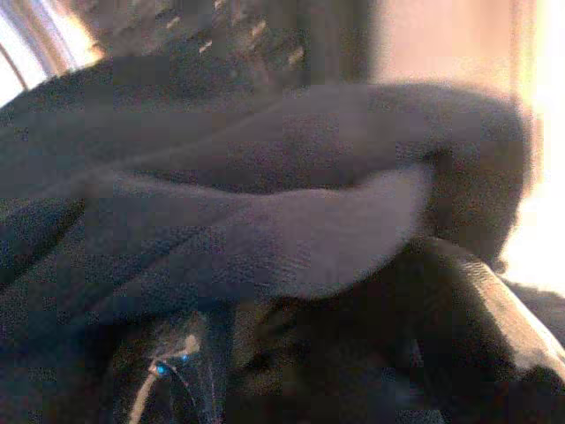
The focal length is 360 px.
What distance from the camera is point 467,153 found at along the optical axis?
3.40 inches

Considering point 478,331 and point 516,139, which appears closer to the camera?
point 478,331

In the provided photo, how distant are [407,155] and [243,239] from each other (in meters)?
0.044

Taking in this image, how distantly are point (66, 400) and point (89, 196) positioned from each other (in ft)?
0.124

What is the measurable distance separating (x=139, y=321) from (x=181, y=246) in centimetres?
1.6

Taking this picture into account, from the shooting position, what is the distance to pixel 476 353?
0.063 m

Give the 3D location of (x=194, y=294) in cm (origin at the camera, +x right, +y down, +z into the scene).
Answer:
(-1.6, 1.5, 6.4)

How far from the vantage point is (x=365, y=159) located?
8.0 centimetres

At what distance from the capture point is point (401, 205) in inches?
2.91

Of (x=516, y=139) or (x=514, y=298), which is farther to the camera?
(x=516, y=139)

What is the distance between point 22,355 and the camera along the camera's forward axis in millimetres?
65

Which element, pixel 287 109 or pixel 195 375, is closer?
pixel 195 375

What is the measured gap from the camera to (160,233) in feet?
0.202

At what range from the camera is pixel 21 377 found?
0.216ft

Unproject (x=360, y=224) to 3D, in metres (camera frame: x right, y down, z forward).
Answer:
(0.014, 0.003, 0.069)

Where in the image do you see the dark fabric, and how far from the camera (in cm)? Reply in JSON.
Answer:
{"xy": [265, 220], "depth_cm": 6.3}

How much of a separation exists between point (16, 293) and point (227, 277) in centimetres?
3.9

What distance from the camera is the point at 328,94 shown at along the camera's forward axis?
0.087 metres
